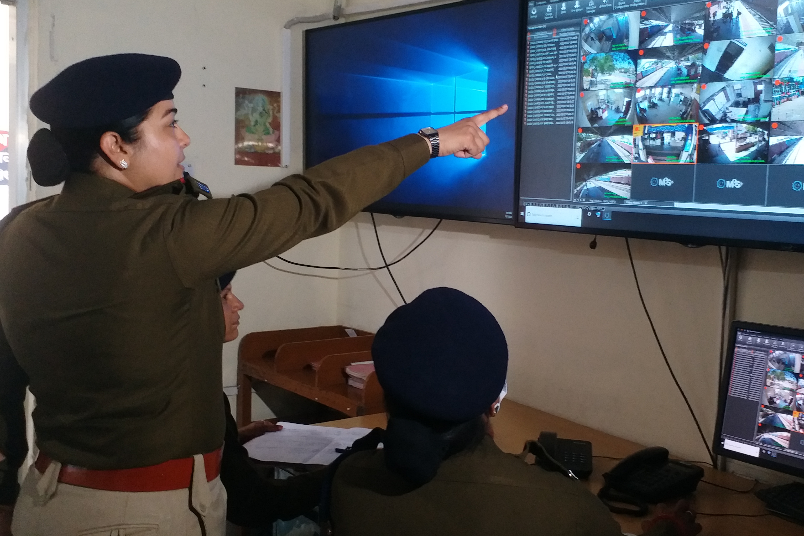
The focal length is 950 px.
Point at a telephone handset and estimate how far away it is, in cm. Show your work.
Position in the image: (648, 481)
Endpoints: (598, 495), (699, 466)
Apparent span = √((699 - 598)² + (495 - 466)²) = 105 px
Actual span ≈ 20.7 cm
Depth = focal length · actual span / apparent span = 950 · 20.7 / 105 = 187.3 cm
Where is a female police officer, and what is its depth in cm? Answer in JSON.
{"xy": [130, 314], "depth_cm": 150.3}
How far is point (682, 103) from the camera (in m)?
1.93
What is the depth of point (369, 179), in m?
1.65
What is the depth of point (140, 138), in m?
1.59
